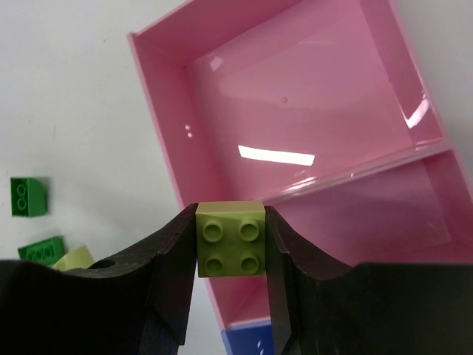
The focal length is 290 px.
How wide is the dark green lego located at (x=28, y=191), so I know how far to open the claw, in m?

0.039

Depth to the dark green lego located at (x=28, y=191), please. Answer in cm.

33.0

